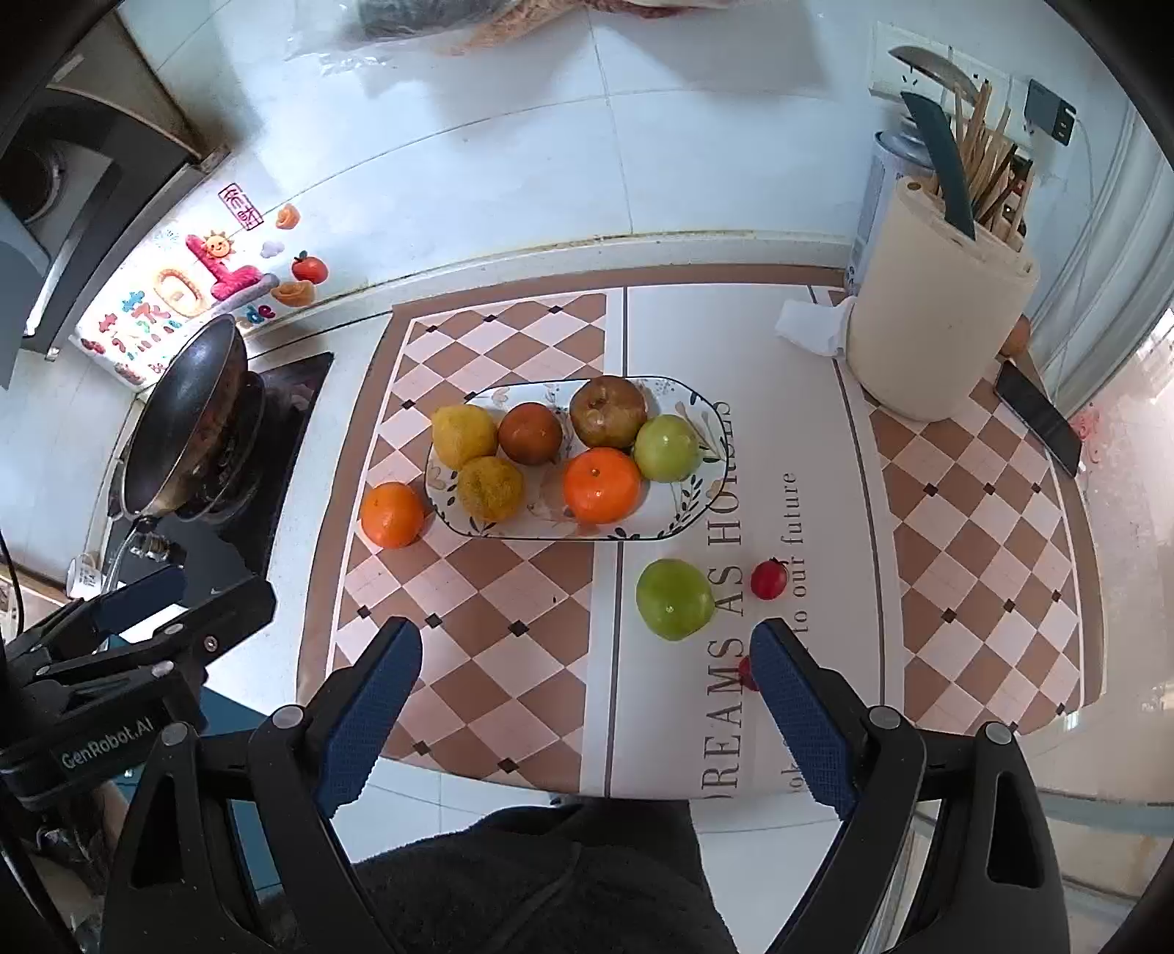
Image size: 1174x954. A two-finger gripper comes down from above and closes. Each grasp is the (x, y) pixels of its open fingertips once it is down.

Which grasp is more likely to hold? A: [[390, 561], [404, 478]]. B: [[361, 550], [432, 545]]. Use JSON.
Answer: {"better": "A", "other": "slips"}

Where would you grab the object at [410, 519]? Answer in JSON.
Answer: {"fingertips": [[376, 556], [420, 483]]}

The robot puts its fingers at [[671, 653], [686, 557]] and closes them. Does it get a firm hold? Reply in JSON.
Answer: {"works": true}

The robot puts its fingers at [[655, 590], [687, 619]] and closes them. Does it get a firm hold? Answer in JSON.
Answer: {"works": false, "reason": "too_narrow"}

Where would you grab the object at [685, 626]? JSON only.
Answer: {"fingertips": [[624, 602], [723, 599]]}

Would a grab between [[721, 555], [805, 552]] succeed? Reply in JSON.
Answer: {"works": false, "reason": "slips"}

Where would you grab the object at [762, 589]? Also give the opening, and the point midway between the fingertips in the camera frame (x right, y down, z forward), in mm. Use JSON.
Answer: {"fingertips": [[745, 561], [788, 602]], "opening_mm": 50, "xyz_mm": [147, 68, 342]}

